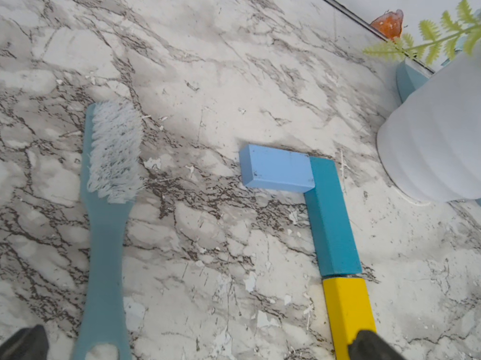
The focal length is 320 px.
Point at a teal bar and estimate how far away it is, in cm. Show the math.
Location: (333, 233)
Edge pixels: (310, 221), (347, 212)
Size in the image = sqrt((347 - 310)**2 + (221 - 212)**2) = 38 px
Actual size ~ 3.2 cm
Distance from the camera = focal length * actual size / size in the image = 320 * 3.2 / 38 = 26.9 cm
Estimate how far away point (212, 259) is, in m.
0.218
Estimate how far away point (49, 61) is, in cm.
22.5
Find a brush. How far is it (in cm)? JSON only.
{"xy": [110, 177], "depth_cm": 19.6}
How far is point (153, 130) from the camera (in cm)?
23.8
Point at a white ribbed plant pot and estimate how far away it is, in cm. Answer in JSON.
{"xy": [460, 146], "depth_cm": 26.2}
